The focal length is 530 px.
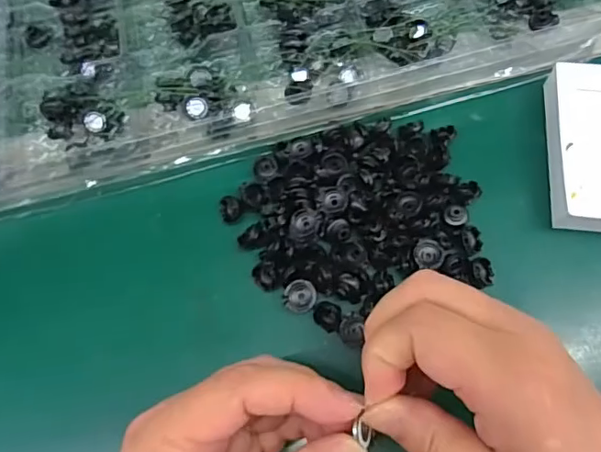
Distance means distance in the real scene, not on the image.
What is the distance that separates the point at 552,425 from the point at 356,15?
0.27 metres

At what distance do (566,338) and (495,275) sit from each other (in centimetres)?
4.9

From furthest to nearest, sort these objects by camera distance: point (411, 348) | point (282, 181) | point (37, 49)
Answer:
point (37, 49) > point (282, 181) > point (411, 348)

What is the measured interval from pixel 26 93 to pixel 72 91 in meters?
0.03

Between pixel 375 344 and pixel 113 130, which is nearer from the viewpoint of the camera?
pixel 375 344

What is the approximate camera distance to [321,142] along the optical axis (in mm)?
312

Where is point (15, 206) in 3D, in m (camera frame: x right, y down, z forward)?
(-0.164, -0.015, 0.332)

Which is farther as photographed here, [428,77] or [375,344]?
[428,77]

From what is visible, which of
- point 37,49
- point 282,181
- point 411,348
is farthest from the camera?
point 37,49

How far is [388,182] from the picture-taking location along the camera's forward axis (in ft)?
0.99

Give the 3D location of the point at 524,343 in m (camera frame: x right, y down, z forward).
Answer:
(0.076, 0.038, 0.176)

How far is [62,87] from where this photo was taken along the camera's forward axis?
1.052 ft

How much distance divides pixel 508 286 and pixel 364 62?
0.521 feet

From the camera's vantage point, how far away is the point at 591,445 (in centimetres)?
16.1

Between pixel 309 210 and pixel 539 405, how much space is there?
16.5 cm

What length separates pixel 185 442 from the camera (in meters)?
0.19

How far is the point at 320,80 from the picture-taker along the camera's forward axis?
1.051 feet

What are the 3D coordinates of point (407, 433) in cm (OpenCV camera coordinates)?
(3.9, 7.0, 18.9)

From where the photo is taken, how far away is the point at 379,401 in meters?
0.19

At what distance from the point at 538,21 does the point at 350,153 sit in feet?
0.48

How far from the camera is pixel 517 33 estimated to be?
0.32 metres

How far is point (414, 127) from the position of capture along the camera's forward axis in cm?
31.1
